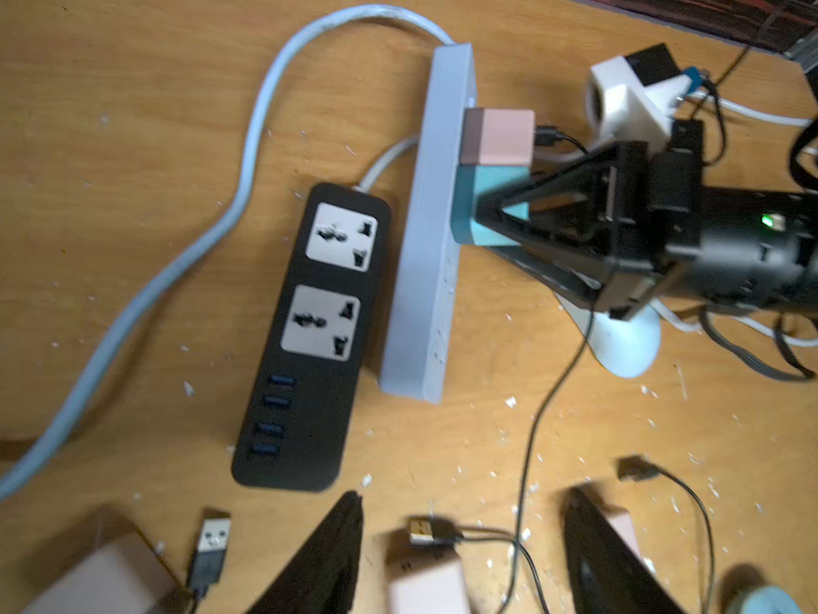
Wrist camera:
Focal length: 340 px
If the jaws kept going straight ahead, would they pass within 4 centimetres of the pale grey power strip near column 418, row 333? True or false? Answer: true
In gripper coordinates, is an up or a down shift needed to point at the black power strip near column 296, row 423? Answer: down
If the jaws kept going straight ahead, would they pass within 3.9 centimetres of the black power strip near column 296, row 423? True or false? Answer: false
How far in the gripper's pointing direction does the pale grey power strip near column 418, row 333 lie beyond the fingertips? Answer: ~0.099 metres
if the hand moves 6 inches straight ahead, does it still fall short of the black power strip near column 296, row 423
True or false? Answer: false
